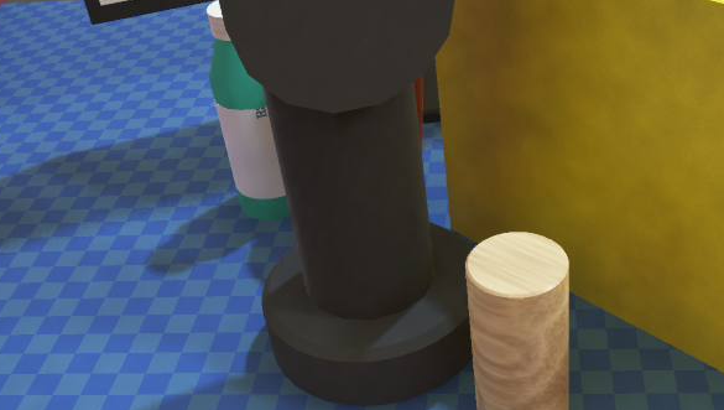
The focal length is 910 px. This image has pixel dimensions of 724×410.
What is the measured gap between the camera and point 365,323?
0.400m

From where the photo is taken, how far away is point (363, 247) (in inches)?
14.91

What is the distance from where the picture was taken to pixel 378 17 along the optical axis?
310 mm

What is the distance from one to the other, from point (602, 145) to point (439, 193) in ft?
0.526

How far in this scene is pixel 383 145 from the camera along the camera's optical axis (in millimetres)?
355

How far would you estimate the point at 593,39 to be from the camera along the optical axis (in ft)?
1.189

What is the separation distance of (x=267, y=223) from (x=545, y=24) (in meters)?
0.220

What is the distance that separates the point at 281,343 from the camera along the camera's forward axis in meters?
0.408

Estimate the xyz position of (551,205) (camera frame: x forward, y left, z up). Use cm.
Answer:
(43.0, -9.0, 0.0)

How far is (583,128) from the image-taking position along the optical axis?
1.280ft

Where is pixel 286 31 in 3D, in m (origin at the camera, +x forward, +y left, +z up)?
(0.306, 0.025, 0.058)

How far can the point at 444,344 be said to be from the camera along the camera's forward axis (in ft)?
1.298

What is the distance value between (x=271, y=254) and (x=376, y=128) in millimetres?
177

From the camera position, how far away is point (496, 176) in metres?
0.452

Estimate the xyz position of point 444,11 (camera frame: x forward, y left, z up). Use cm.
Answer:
(31.4, -2.9, 6.7)
